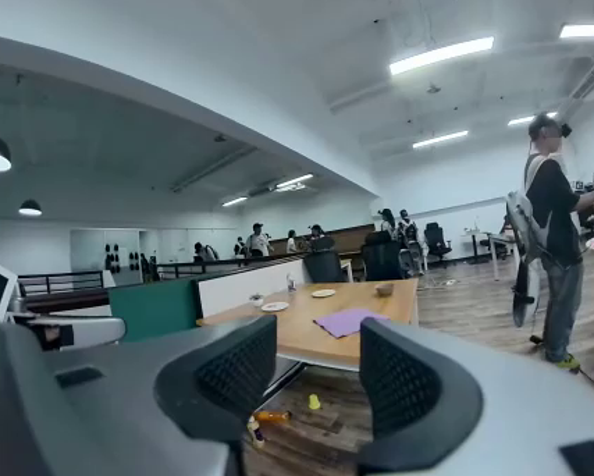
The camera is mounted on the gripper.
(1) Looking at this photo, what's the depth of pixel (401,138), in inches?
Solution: 158.8 inches
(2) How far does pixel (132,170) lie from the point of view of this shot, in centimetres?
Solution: 433.5 centimetres
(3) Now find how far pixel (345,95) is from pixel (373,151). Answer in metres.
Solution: 2.054 metres
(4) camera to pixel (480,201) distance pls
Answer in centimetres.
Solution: 385.1 centimetres
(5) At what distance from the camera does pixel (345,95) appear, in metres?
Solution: 2.985 metres
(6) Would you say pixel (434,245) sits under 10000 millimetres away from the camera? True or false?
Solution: true
